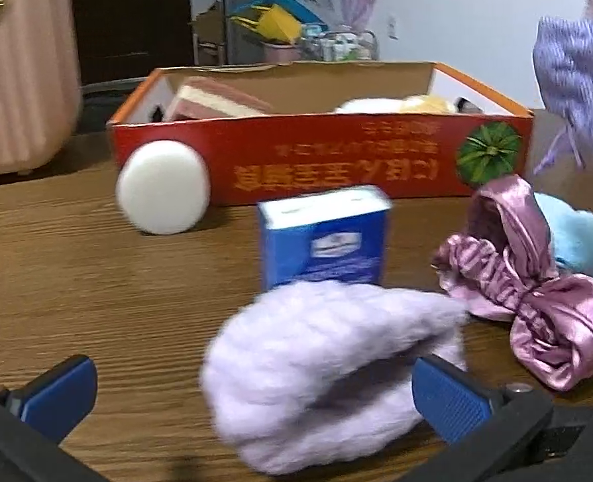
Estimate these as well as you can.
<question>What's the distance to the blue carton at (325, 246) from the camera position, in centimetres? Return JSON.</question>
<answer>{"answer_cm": 20.4}</answer>
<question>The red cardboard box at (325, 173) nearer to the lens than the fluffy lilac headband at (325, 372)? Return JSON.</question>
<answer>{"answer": false}</answer>
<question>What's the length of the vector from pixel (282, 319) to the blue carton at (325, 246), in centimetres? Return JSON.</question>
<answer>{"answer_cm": 4.4}</answer>
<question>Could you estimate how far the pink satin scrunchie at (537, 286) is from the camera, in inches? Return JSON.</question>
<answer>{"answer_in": 8.9}</answer>
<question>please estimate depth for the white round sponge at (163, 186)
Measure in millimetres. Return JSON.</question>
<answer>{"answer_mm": 321}</answer>
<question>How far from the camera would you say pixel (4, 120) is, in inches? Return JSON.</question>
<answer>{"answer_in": 15.6}</answer>
